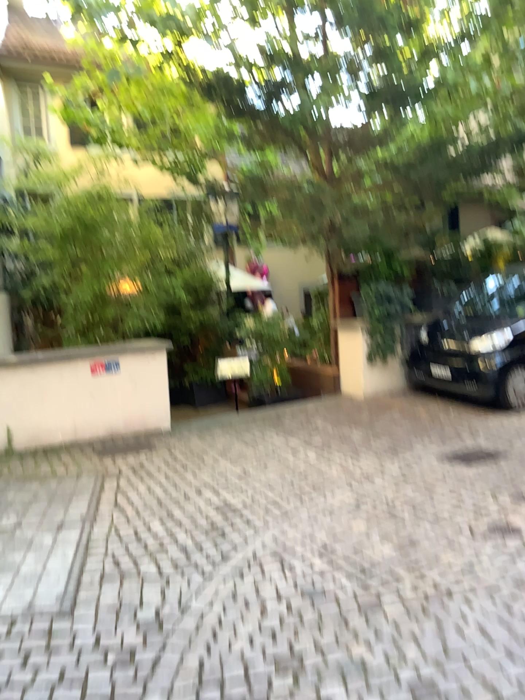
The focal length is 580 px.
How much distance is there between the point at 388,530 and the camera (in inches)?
134

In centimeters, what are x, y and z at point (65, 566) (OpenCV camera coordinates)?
(-103, 118, 309)

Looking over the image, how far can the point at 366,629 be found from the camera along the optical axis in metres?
2.44

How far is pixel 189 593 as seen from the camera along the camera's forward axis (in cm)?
282

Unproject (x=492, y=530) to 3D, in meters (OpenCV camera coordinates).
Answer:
(1.33, 1.09, 3.38)

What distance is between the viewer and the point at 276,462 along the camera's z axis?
467 cm

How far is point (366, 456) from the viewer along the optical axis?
469cm

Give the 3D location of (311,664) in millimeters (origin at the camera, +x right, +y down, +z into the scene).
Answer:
(189, 1207, 2189)

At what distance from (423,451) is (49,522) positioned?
286 cm

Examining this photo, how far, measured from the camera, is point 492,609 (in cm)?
260

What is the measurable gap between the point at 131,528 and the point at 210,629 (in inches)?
47.4

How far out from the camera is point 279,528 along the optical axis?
11.5ft

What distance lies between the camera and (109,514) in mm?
3744

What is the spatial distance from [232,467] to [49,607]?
6.70 ft

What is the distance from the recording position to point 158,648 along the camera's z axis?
7.77ft
